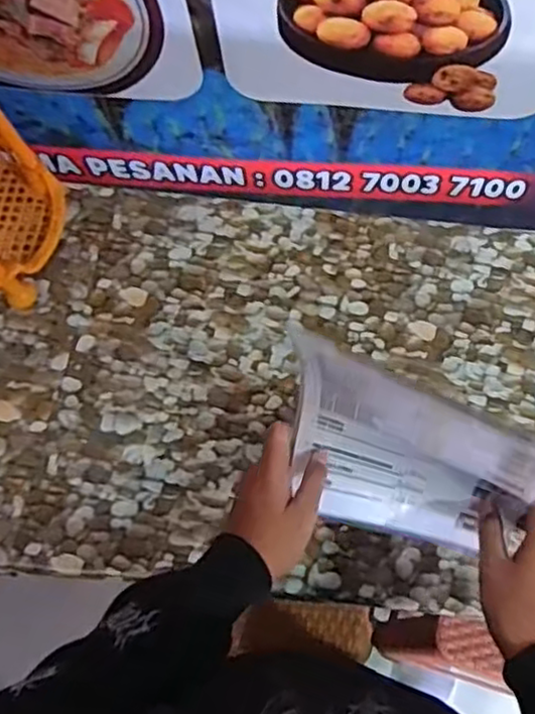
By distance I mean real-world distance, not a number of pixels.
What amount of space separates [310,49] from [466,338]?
0.584 meters

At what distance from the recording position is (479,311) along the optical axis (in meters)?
0.802

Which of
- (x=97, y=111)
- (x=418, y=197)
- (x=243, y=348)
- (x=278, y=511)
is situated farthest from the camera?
(x=418, y=197)

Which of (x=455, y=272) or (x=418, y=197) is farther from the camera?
(x=418, y=197)

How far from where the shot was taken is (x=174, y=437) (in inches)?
31.14

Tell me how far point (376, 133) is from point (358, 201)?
0.776 ft

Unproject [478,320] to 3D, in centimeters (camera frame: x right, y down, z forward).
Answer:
(25.5, -4.6, 80.0)

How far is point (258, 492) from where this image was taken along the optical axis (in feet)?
2.009

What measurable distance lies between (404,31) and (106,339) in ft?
2.114

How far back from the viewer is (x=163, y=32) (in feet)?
3.601

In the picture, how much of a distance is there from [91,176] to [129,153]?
0.122m

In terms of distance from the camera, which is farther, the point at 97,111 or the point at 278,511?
the point at 97,111

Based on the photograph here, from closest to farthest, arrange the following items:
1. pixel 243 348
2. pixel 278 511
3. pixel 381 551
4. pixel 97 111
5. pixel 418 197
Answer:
pixel 278 511
pixel 381 551
pixel 243 348
pixel 97 111
pixel 418 197

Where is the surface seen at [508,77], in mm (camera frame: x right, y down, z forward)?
(402, -467, 1067)

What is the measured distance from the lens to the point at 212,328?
2.710 feet

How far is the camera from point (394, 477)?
0.646 m

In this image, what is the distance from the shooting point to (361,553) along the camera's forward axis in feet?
2.427

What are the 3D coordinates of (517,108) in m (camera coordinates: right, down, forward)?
(0.444, -0.442, 1.138)

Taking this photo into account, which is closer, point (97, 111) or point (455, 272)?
point (455, 272)

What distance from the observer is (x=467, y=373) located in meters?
0.782

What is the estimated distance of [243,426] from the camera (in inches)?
30.94

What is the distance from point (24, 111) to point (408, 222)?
0.859m

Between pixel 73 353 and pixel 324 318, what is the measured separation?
0.294 metres
